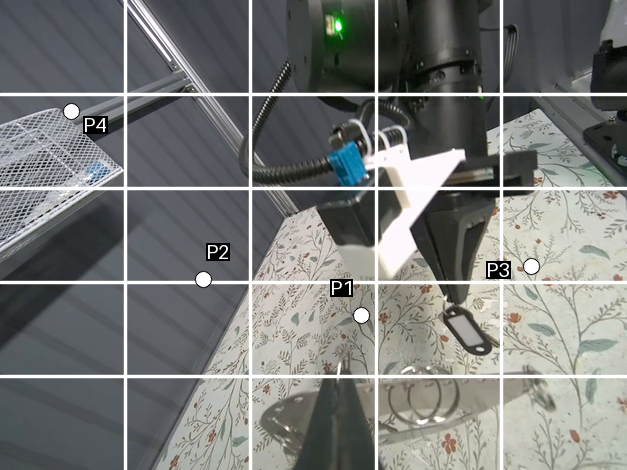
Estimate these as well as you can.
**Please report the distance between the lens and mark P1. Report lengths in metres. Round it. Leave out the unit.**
0.42

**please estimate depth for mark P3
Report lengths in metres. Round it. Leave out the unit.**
0.31

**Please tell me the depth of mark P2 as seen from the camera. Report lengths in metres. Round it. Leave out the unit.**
0.66

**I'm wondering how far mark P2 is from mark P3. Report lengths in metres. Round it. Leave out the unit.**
0.64

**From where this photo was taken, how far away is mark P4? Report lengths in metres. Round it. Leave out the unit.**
0.53

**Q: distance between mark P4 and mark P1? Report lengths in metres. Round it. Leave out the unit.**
0.63

